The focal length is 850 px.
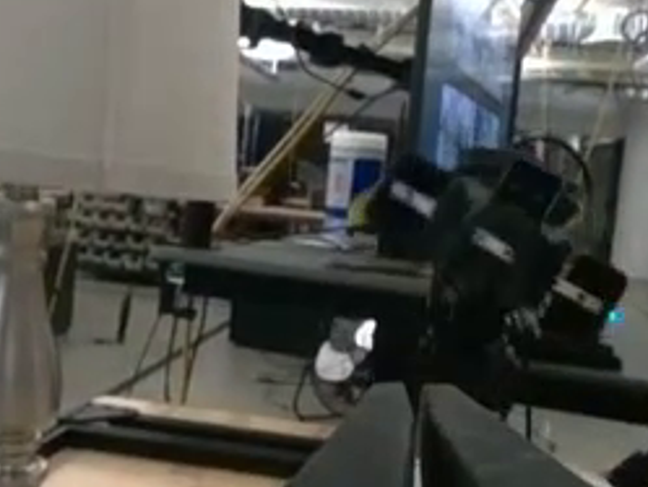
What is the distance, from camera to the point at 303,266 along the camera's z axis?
4.000 feet

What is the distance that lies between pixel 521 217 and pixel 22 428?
1.210 feet

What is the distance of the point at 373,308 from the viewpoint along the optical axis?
3.765ft

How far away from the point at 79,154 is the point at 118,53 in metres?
0.06

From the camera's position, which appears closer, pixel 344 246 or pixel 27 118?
pixel 27 118

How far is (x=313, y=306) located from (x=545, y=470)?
1.11 m

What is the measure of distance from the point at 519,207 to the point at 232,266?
691 millimetres

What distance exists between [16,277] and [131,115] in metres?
0.15

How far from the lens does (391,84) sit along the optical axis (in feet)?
5.17

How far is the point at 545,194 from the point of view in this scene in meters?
0.59

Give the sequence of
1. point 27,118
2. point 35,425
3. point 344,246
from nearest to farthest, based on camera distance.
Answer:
1. point 27,118
2. point 35,425
3. point 344,246

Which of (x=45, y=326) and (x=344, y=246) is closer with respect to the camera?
(x=45, y=326)

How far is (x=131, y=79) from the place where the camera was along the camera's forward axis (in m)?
0.43

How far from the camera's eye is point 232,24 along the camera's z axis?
51.6 cm

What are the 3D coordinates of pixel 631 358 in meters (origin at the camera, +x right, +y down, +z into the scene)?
(0.427, 0.159, 1.156)

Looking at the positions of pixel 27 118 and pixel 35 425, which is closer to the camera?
pixel 27 118

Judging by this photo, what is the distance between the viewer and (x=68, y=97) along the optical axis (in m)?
0.42

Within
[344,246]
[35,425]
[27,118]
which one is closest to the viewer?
[27,118]

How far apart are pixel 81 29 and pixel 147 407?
566 millimetres

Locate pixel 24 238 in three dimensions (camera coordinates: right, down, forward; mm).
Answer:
(-180, -3, 511)

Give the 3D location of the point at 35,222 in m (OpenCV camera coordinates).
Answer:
(-0.174, -0.012, 0.511)

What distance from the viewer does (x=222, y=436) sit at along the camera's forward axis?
32.93 inches

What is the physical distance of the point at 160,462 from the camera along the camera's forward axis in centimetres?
78.5
